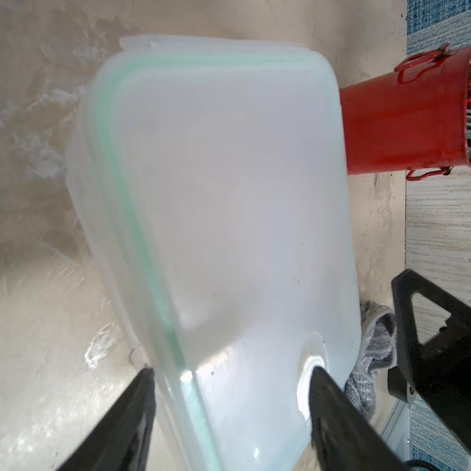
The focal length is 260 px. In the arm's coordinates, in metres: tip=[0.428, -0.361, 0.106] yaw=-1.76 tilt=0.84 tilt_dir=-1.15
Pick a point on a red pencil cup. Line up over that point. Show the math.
Red pencil cup: pixel (404, 110)
Going straight down, the gripper lands at: (209, 361)
Gap right in the image ≈ 0.204 m
Gap up in the image ≈ 0.143 m
Image right, in the arm's axes = (cos(yaw), sin(yaw)) = (cos(-1.76), sin(-1.76)) = (-0.188, -0.982)
Image up, in the arm's axes = (-sin(yaw), cos(yaw)) = (0.982, -0.188)
Move = gap right × image right + gap up × image up = 0.204 × (-0.188, -0.982) + 0.143 × (0.982, -0.188) = (0.102, -0.227) m
Goal = tip + move = (0.428, -0.361) + (0.102, -0.227) = (0.530, -0.588) m
Length of the move = √(0.102² + (-0.227)²) = 0.249 m
Lined up before moving (within 0.02 m)? 0.249 ≥ 0.02, so no
